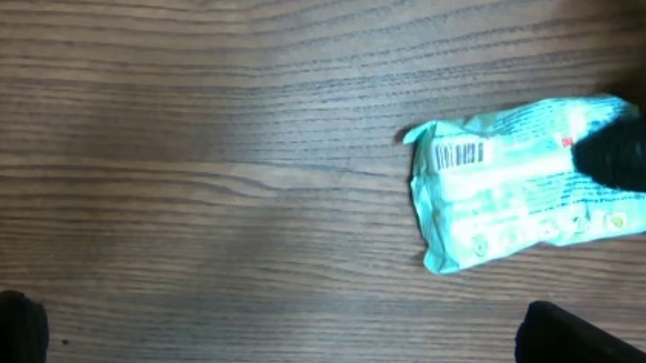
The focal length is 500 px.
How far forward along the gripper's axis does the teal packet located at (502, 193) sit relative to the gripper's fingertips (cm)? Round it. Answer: Around 14 centimeters.
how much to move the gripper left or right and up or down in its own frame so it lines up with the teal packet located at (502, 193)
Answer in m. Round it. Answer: 0.11 meters to the right and 0.06 meters down.
